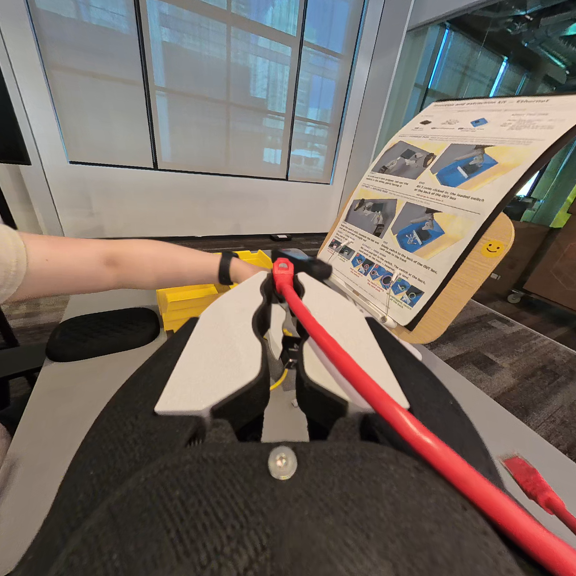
A string stretched from point x=346, y=146 to point x=244, y=414 would measure 13.0 ft.
Measured from the camera, point x=346, y=146 is 11.2 ft away.
The image puts point x=474, y=15 at a depth of 9.9 ft.
The distance from the camera to point x=244, y=414 is 0.2 ft.
